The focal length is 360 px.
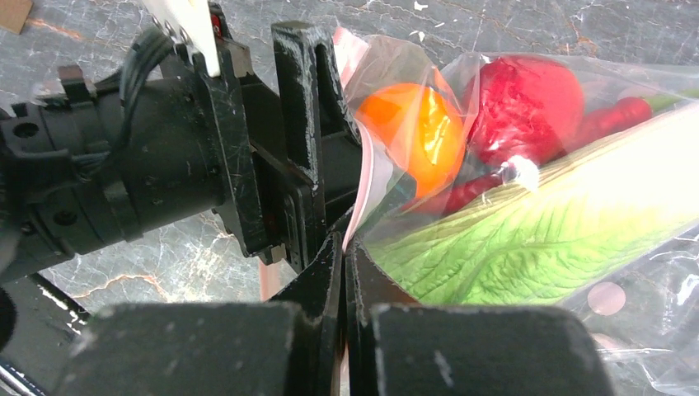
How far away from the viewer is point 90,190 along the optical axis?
0.382 feet

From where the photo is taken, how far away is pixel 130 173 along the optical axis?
0.396 feet

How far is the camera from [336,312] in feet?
0.234

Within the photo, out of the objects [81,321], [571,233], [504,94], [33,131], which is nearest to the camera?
[33,131]

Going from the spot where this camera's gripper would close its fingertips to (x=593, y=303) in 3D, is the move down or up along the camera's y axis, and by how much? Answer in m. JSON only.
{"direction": "down", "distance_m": 0.063}

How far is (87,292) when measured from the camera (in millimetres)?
273

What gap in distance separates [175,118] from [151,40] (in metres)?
0.027

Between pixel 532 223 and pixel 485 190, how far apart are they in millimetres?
36

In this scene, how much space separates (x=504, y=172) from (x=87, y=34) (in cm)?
34.2

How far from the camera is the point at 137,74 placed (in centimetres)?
12.0

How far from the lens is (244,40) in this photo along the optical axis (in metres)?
0.285

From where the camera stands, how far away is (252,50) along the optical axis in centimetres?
28.5

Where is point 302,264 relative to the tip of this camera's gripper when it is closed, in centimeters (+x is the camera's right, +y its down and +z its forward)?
(-1.8, 1.1, 0.2)

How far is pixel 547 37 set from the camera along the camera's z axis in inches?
11.12

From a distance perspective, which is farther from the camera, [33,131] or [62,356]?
[62,356]

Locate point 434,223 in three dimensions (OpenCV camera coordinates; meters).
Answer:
(0.057, 0.016, 0.235)

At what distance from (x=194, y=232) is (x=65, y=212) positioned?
16.5cm

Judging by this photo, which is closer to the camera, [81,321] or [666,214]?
[666,214]

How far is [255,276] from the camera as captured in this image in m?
0.273

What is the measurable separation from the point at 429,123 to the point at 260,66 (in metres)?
0.155

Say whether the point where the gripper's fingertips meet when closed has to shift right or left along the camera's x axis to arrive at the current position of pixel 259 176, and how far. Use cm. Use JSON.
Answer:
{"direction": "left", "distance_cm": 3.6}

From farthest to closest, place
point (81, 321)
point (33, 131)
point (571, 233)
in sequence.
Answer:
point (81, 321), point (571, 233), point (33, 131)

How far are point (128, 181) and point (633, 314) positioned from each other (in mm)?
344

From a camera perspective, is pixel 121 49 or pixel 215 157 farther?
pixel 121 49

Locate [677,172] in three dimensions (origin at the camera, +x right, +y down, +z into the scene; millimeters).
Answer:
(210, -17, 225)

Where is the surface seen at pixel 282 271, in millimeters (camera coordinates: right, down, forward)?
(-48, 52, 260)

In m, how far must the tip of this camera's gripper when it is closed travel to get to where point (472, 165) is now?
0.137
